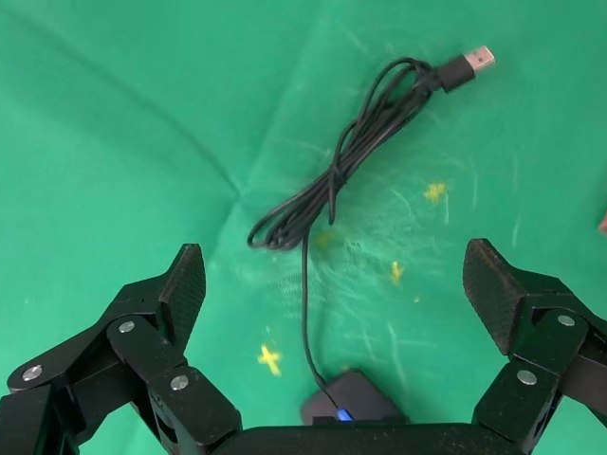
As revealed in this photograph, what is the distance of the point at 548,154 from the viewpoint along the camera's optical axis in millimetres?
276

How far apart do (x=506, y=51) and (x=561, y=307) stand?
207 millimetres

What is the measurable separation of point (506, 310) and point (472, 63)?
18.1 centimetres

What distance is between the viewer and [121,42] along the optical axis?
0.684 feet

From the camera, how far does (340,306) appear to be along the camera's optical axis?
26.8 cm

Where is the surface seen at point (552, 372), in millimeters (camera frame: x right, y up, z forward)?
(50, -29, 82)

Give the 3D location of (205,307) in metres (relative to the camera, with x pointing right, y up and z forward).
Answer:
(-0.059, -0.048, 0.249)

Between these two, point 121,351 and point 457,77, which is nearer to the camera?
point 121,351

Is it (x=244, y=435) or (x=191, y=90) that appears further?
(x=191, y=90)

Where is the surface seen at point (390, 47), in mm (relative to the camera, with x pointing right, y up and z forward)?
(50, 103, 238)

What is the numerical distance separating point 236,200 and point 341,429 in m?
0.18

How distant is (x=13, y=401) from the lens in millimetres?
78

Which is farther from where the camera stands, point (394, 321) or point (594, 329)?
point (394, 321)

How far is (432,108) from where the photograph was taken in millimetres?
252

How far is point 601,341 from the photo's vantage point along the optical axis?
3.82 inches

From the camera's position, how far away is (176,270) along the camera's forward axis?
4.94 inches

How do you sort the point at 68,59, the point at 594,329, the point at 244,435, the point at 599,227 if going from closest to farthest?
the point at 244,435 < the point at 594,329 < the point at 68,59 < the point at 599,227

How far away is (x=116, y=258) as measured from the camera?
0.757 ft

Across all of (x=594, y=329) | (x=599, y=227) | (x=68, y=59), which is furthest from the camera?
(x=599, y=227)

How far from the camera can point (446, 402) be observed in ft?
0.99

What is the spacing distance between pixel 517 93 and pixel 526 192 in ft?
0.22

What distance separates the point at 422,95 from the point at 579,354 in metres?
0.18

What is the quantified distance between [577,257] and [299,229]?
0.695 ft
